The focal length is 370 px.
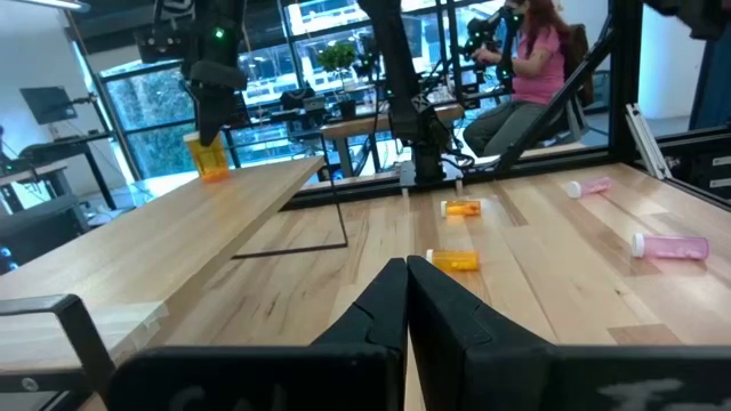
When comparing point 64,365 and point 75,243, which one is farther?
point 75,243

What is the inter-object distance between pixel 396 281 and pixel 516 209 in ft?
1.825

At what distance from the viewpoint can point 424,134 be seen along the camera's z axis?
71.6 cm

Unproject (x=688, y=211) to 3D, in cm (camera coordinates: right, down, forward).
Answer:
(42.7, 0.3, 49.0)

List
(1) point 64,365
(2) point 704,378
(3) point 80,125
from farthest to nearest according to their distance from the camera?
(3) point 80,125
(1) point 64,365
(2) point 704,378

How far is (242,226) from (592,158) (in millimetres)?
686

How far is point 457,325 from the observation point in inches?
2.55

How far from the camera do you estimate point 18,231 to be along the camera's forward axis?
2.603m

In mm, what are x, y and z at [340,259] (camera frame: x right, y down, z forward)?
(-42, 74, 543)

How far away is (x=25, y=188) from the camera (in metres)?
3.289

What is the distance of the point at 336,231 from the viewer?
2.114 feet

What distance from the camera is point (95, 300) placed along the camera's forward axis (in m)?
0.221

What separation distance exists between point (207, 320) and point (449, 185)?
1.641ft

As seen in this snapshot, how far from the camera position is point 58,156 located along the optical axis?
3.487 metres

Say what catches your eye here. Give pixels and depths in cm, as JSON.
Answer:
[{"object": "person", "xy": [537, 69], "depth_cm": 190.0}]

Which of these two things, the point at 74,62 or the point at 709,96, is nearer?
the point at 709,96

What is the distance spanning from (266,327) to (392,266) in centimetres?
36.2

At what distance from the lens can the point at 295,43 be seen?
159.98 inches
